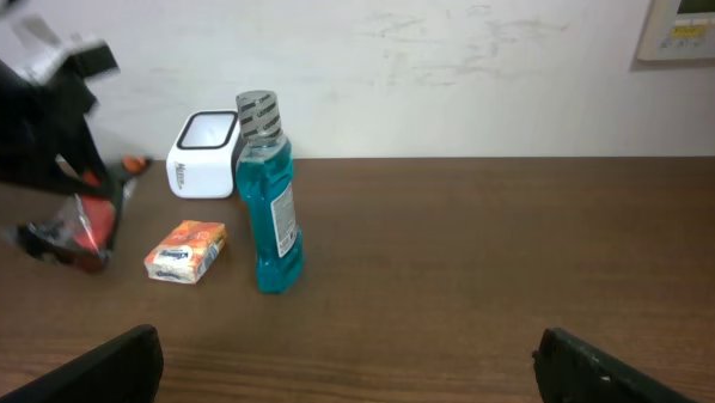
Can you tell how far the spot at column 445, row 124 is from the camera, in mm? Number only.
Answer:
605
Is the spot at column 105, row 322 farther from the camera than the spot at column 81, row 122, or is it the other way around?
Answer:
spot at column 105, row 322
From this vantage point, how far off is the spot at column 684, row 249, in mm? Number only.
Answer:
396
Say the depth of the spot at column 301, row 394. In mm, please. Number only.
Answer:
267
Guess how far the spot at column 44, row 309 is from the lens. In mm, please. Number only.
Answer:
349
